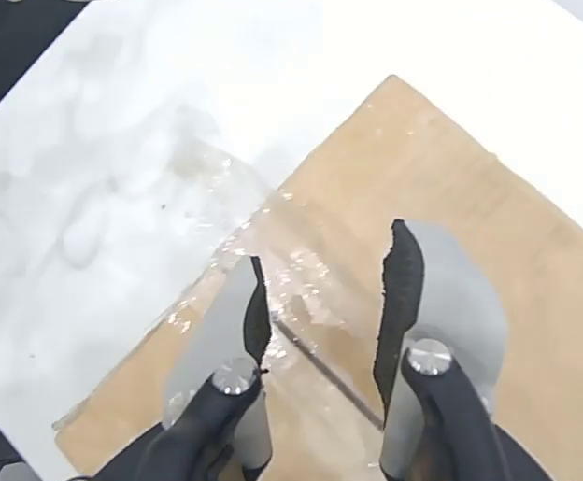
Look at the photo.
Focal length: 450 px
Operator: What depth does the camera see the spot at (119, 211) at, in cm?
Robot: 39.8 cm
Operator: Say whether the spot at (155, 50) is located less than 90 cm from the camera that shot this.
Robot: yep
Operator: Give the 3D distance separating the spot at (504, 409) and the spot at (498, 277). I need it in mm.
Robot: 55 mm
